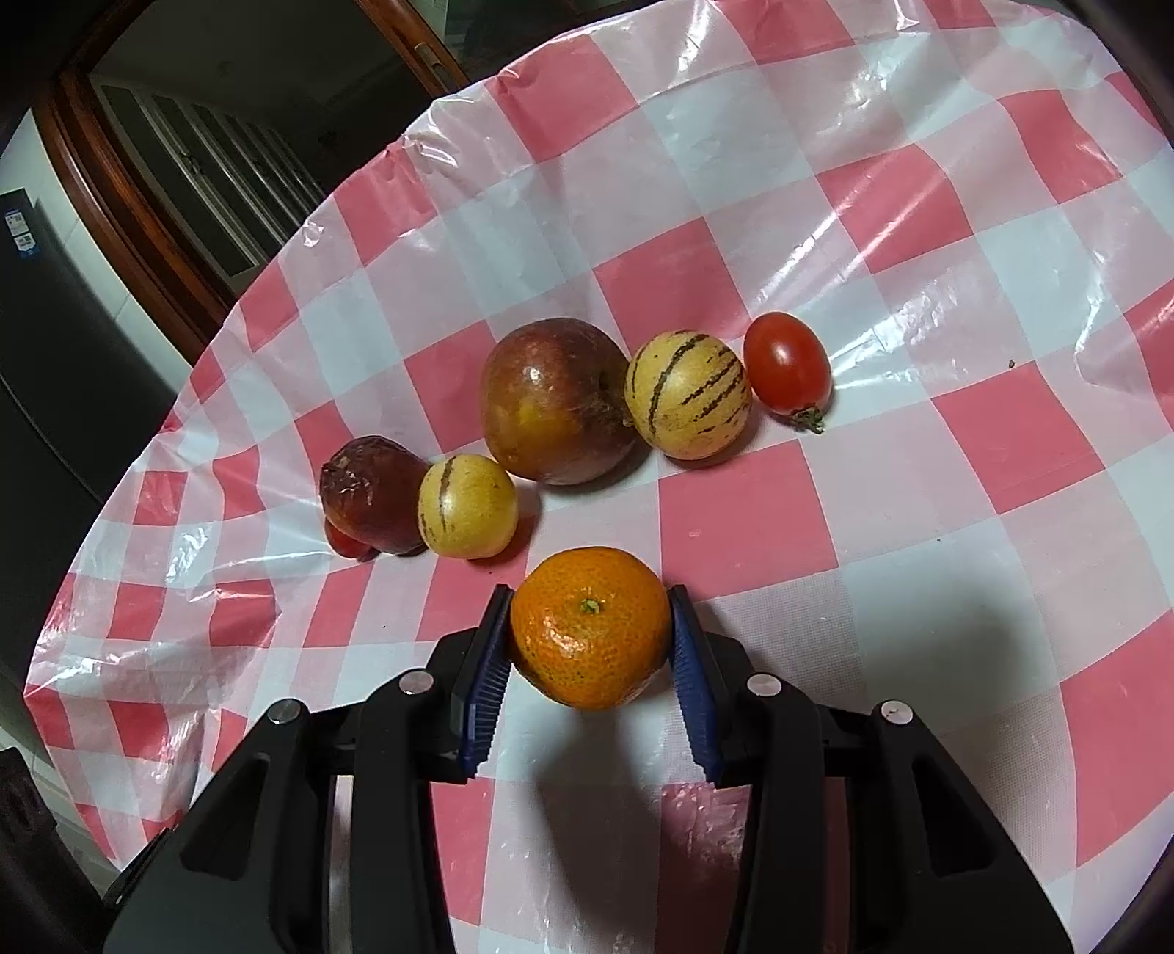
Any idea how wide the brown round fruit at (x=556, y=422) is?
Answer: 2.1 inches
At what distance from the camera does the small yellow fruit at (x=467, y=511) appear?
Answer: 6.7 inches
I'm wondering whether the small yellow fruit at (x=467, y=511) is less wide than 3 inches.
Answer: yep
